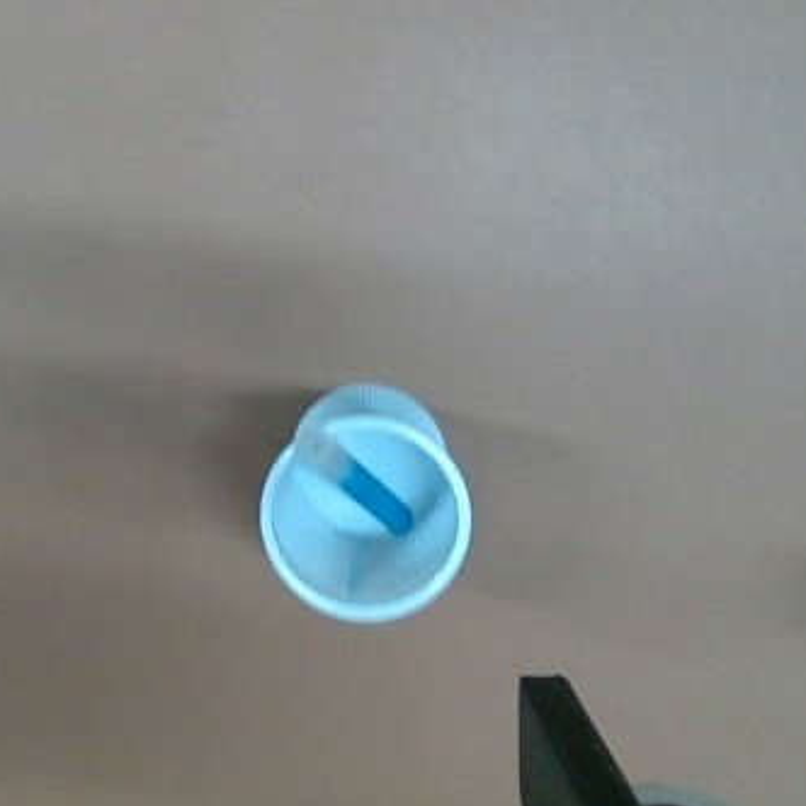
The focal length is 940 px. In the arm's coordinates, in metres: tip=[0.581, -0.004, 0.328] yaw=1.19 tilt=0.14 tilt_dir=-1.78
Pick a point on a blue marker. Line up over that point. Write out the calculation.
Blue marker: at (377, 484)
Going straight down, the gripper lands at: (348, 415)
Offset right in the image ≈ 0.008 m
Offset up in the image ≈ -0.053 m
Image right, in the arm's axes = (cos(yaw), sin(yaw)) = (cos(1.19), sin(1.19)) = (0.372, 0.928)
Image up, in the arm's axes = (-sin(yaw), cos(yaw)) = (-0.928, 0.372)
Move = offset right × image right + offset up × image up = 0.008 × (0.372, 0.928) + (-0.053) × (-0.928, 0.372) = (0.052, -0.012) m
New position = tip + move = (0.581, -0.004) + (0.052, -0.012) = (0.633, -0.016) m
Distance to move = √(0.052² + (-0.012)²) = 0.053 m
Lined up before the move (within 0.02 m)? 0.053 ≥ 0.02, so no
